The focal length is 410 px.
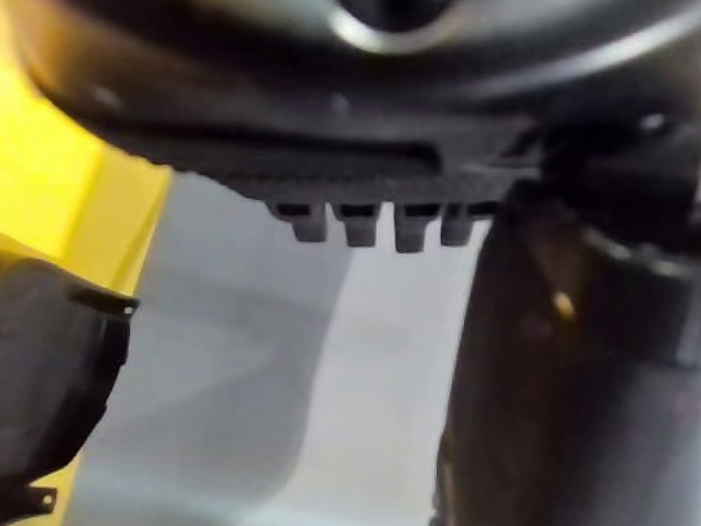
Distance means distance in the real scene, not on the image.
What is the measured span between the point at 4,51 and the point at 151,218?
261 millimetres

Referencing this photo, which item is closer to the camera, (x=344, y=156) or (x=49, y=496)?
(x=344, y=156)

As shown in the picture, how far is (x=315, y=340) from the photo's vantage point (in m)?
0.569

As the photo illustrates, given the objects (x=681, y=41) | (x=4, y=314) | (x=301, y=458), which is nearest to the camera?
(x=681, y=41)

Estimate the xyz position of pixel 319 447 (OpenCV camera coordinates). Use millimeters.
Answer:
(-42, 255, 562)

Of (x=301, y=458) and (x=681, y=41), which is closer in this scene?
(x=681, y=41)

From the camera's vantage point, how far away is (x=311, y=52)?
4.7cm

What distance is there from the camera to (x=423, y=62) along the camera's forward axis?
45mm

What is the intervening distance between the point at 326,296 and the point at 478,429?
517 millimetres

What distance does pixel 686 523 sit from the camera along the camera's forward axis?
1.64 inches

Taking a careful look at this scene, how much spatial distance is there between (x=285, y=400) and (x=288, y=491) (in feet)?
0.404

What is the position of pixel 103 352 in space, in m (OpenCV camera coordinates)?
(-0.195, 0.072, 0.345)

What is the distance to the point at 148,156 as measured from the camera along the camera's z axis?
0.062 meters

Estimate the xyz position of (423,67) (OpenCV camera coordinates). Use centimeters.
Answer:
(0.8, -2.1, 4.5)

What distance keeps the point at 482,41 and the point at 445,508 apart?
0.071 meters

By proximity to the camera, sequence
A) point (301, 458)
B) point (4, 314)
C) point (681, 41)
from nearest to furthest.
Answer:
point (681, 41), point (4, 314), point (301, 458)

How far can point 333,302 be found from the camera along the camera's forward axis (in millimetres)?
573

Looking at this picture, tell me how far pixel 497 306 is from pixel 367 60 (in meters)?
0.035

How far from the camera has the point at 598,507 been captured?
4.4 cm

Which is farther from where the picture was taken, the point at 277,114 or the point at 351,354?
the point at 351,354

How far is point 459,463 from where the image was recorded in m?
0.063

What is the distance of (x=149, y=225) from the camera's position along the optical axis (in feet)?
1.445
